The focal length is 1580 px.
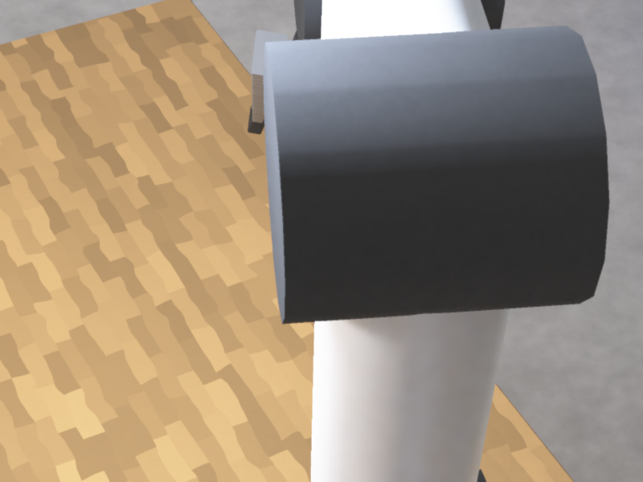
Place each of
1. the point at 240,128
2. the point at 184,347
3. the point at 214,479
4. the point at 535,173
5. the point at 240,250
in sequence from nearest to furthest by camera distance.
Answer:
the point at 535,173, the point at 214,479, the point at 184,347, the point at 240,250, the point at 240,128

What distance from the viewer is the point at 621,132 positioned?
2766 millimetres

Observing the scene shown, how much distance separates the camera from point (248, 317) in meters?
1.206

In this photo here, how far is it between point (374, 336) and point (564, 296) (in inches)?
3.06

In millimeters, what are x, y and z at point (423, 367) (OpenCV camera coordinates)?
(40, 49, 616)

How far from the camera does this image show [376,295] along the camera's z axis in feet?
1.824

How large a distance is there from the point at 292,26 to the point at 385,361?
2.435 meters

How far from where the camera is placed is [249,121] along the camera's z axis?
1.157 meters

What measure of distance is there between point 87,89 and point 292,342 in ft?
1.209

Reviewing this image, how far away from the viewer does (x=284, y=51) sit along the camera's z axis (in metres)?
0.557

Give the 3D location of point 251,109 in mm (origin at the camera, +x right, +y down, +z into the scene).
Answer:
(-51, -96, 1159)

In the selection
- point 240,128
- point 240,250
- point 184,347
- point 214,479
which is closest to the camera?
point 214,479

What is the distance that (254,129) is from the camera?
1.156 meters

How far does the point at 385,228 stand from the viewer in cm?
53.7

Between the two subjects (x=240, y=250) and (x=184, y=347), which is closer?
(x=184, y=347)

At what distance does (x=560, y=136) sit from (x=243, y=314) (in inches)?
27.24

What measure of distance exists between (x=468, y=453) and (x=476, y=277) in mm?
160

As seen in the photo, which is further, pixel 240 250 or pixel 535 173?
pixel 240 250

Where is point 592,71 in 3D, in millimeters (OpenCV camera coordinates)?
(94, -59, 548)

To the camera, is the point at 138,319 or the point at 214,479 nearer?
the point at 214,479

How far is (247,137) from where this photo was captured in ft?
4.495

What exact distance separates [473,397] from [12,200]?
73.6cm

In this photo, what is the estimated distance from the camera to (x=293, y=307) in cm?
55.7
